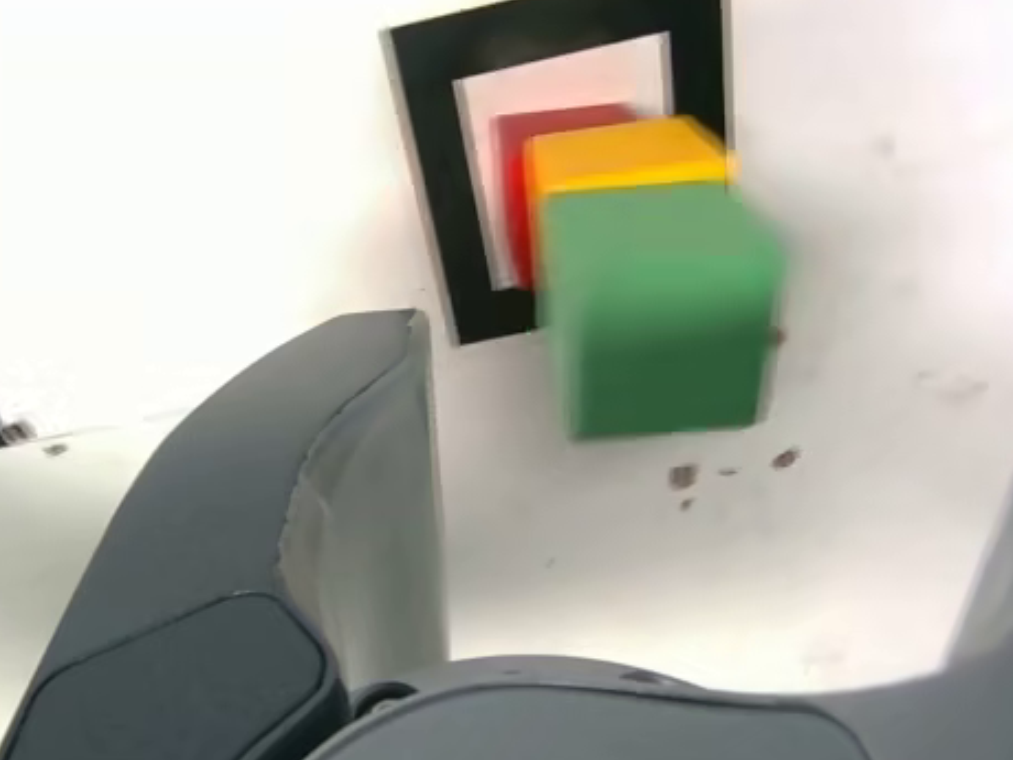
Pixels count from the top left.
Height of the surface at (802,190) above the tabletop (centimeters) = 0
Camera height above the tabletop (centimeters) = 27
